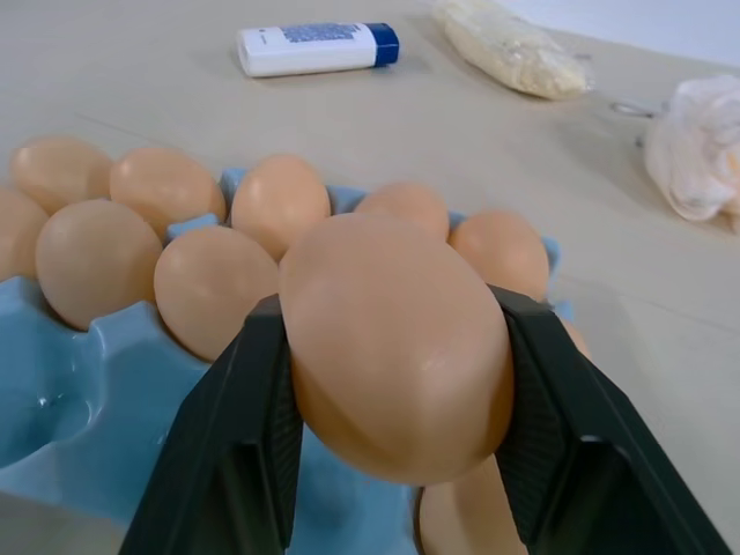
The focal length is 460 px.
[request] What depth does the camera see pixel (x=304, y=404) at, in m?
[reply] The depth is 0.074 metres.
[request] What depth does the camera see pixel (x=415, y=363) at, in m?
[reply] The depth is 0.068 metres.
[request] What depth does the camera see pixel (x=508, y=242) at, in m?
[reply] The depth is 0.178 metres.
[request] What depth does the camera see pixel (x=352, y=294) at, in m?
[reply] The depth is 0.074 metres.
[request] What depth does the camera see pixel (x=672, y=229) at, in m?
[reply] The depth is 0.264 metres.
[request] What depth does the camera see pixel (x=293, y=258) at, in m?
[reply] The depth is 0.086 metres.
